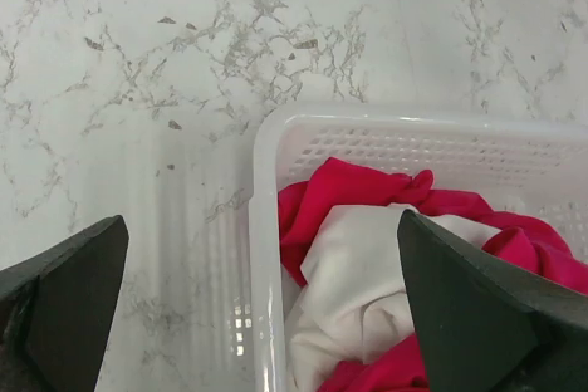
Q1. how far left or right do the fingers have to go to be in line with the white slotted basket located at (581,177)
No need to be exact.
A1. 283 millimeters right

Q2. Is the gripper going to be short of the white slotted basket even after moving 300 millimeters in the direction it points?
A2. no

